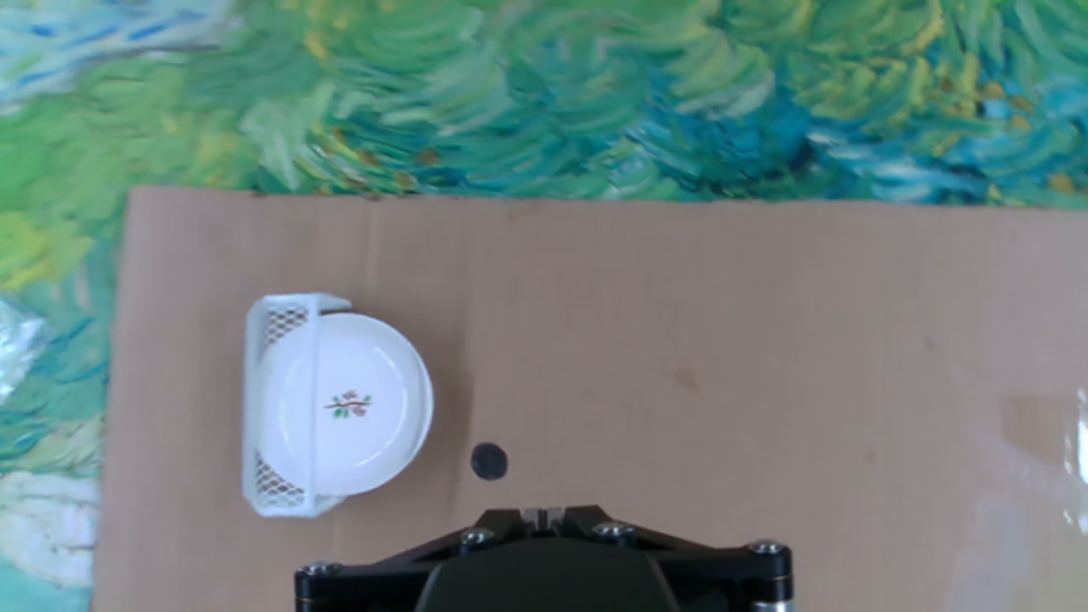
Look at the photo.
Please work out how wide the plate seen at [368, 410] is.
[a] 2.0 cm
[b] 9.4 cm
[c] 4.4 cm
[b] 9.4 cm
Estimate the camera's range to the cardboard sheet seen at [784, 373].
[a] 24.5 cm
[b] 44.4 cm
[b] 44.4 cm
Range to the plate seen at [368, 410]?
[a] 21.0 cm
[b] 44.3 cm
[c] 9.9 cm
[b] 44.3 cm
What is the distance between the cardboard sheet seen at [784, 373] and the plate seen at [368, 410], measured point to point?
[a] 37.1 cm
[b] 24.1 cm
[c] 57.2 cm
[b] 24.1 cm
